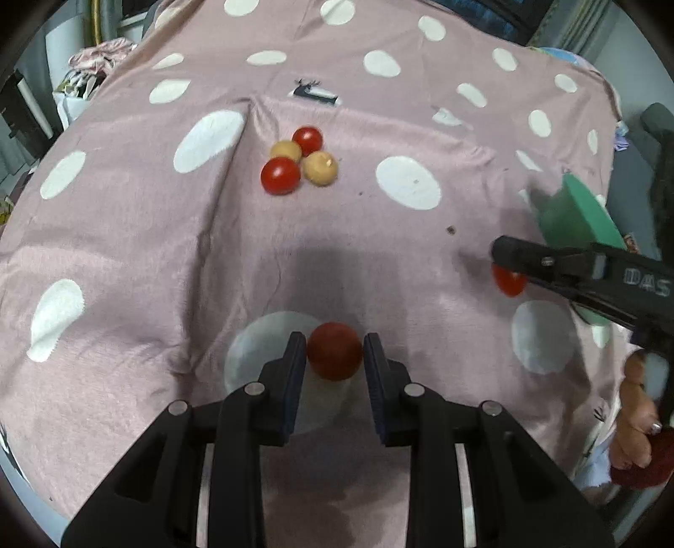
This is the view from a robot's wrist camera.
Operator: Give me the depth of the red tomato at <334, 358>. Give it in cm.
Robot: Roughly 11.5 cm.
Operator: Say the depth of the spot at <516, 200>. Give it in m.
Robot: Maybe 0.219 m.
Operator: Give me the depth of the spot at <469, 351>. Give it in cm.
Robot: It's about 15.6 cm away.
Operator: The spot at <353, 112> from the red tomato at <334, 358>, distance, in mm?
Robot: approx 220 mm
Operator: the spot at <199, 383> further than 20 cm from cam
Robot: No.
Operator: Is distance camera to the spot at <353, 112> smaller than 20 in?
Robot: Yes.
